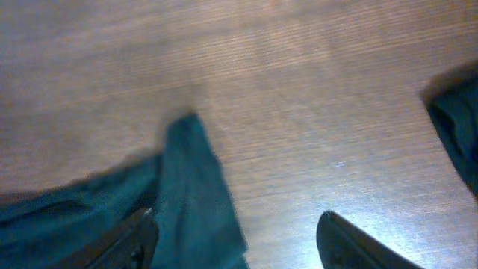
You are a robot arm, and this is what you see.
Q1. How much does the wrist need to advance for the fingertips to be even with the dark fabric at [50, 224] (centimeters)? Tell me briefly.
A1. About 7.7 cm, forward only.

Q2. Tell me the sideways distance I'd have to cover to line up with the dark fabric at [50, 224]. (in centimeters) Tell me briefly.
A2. Roughly 15.6 cm to the left for the dark fabric at [50, 224].

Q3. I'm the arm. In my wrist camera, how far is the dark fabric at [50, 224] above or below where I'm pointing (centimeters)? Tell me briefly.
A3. Nudge it 8.1 cm down.

